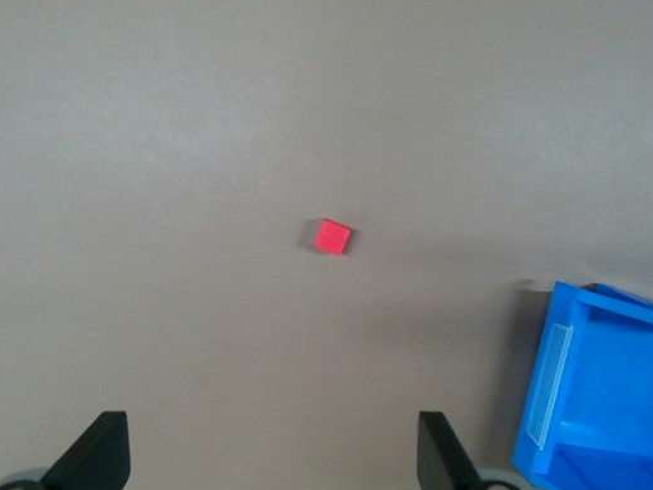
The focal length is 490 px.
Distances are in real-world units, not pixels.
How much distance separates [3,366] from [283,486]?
1.402 feet

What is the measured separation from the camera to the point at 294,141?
62.1cm

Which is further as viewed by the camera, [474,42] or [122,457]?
[474,42]

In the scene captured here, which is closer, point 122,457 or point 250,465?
point 122,457

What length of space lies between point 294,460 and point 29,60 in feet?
2.070

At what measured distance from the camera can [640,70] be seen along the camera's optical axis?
611 millimetres

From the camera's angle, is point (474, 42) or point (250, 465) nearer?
point (474, 42)

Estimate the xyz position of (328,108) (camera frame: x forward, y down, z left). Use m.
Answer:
(0.616, -0.169, -0.002)

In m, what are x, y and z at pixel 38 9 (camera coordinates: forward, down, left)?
(0.600, -0.294, 0.358)

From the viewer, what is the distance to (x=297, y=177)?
626 mm

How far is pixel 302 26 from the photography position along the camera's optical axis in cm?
60.4

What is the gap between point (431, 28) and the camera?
1.984 ft

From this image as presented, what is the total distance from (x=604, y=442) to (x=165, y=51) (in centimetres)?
76.5

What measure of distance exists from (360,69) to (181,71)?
22.2cm

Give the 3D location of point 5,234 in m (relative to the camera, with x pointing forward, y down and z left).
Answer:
(0.635, -0.015, 0.429)

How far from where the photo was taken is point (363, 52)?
60.8 centimetres

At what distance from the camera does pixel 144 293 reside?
64.5 centimetres

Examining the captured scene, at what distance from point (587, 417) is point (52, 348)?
0.729m

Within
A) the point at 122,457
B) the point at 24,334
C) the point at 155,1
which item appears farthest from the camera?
the point at 24,334

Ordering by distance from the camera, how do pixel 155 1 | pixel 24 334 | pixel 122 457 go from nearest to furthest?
pixel 122 457 → pixel 155 1 → pixel 24 334

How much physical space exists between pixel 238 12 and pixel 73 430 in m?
0.606

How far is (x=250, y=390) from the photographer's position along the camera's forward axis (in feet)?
2.170

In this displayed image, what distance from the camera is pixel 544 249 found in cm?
63.8
